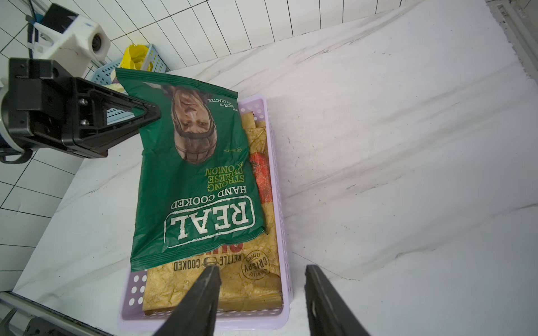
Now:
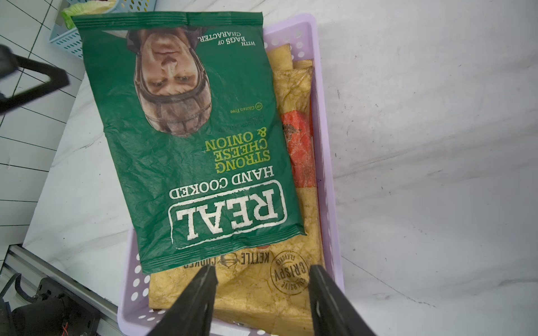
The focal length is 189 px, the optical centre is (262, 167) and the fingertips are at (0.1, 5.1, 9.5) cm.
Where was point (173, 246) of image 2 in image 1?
[164, 245]
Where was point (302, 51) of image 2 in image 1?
[261, 114]
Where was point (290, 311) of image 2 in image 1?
[254, 291]
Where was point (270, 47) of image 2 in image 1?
[241, 113]
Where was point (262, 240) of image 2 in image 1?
[237, 240]
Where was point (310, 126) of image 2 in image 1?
[268, 162]
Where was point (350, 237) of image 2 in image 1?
[301, 238]
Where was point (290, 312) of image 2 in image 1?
[255, 292]
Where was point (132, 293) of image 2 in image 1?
[130, 298]
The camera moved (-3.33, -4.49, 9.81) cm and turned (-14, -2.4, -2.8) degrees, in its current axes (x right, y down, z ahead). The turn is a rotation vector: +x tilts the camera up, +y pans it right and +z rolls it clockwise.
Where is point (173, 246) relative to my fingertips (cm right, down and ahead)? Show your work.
In image 1: (164, 245)
Lens distortion: small
With the camera's turn undone = (164, 245) rotated by (14, 2.4, 2.8) degrees = (177, 190)
Parallax in y = 190 − 246 = -56 px
Pixels from centre = 190 − 167 = 23 px
Depth = (focal length × move down − pixels from centre × move ahead) ÷ parallax = (189 × (-4.49) − 23 × 9.81) ÷ (-56) = (-848.61 − 225.63) ÷ (-56) = -1074.24 ÷ (-56) = 19.2 cm
Right of the camera ≈ -9.1 cm
Down from the camera ≈ 7.5 cm
From the fingertips = (right, down, depth) − fingertips = (-9.1, 7.5, 19.2) − (0.1, 5.1, 9.5) = (-9.2, 2.4, 9.7) cm
If I closed now, would that point be between the fingertips? no
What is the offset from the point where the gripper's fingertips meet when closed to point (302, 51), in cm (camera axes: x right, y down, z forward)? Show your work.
In image 1: (261, 114)
Lens distortion: small
With the camera's turn undone = (261, 114) rotated by (14, 2.4, 2.8) degrees = (273, 59)
Parallax in x = 273 − 302 = -29 px
Pixels from centre = 273 − 262 = 11 px
Depth = (focal length × move right − pixels from centre × move ahead) ÷ parallax = (189 × (-3.33) − 11 × 9.81) ÷ (-29) = (-629.37 − 107.91) ÷ (-29) = -737.28 ÷ (-29) = 25.4 cm
Right of the camera ≈ 5.4 cm
Down from the camera ≈ -14.7 cm
From the fingertips = (right, down, depth) − fingertips = (5.4, -14.7, 25.4) − (0.1, 5.1, 9.5) = (5.3, -19.8, 15.9) cm
If I closed now, would that point be between the fingertips? no
